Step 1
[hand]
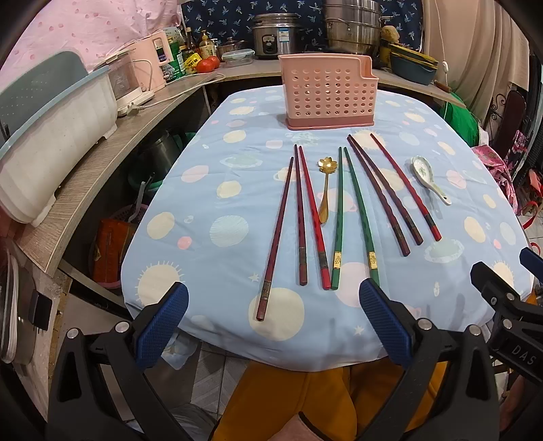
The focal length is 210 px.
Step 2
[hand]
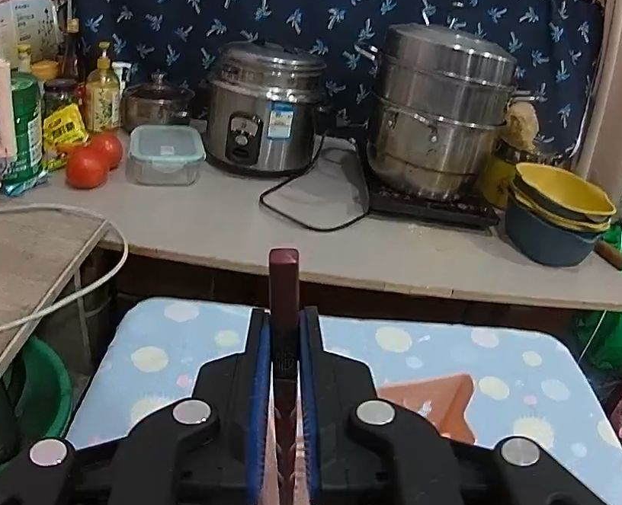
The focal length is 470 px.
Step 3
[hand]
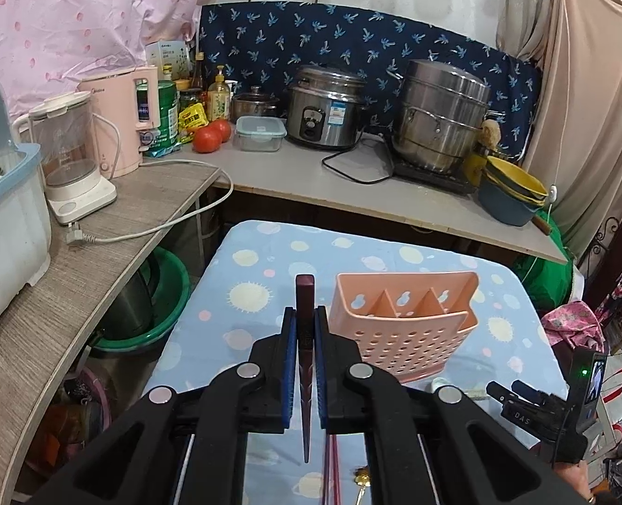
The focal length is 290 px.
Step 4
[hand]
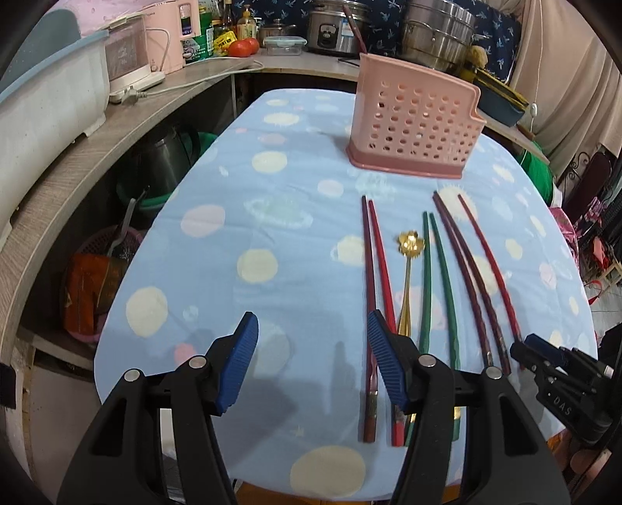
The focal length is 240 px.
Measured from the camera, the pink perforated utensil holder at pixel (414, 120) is 23.3 cm away.
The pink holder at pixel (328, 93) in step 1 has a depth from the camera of 31.6 cm.
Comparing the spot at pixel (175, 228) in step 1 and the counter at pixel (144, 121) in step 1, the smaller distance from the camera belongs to the spot at pixel (175, 228) in step 1.
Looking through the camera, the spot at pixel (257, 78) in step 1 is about 64.5 cm away.
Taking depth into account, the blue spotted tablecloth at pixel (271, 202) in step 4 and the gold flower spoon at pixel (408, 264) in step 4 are 15.2 cm apart.
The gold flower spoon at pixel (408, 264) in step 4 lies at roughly 21.3 cm from the camera.
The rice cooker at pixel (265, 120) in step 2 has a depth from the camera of 89.6 cm.
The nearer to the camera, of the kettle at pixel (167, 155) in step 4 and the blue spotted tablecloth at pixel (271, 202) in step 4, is the blue spotted tablecloth.
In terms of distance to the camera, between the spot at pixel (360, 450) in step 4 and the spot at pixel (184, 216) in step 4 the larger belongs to the spot at pixel (184, 216) in step 4.
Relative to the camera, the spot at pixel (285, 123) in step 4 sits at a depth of 35.9 cm.
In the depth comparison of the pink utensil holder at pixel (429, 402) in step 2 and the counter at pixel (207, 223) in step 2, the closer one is the pink utensil holder.
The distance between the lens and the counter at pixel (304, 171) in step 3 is 74.1 cm.
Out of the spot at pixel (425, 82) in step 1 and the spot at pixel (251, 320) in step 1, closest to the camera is the spot at pixel (251, 320) in step 1.
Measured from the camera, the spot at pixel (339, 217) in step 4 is 24.0 cm away.
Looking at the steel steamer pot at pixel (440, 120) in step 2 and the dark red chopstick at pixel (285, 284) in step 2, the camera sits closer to the dark red chopstick.
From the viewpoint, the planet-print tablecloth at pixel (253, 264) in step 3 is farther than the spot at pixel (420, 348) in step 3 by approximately 20.1 cm.
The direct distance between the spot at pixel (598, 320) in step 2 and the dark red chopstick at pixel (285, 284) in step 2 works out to 110.5 cm.
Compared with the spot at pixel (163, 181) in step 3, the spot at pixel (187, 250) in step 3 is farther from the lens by 20.2 cm.
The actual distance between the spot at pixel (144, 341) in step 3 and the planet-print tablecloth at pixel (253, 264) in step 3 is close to 29.1 cm.
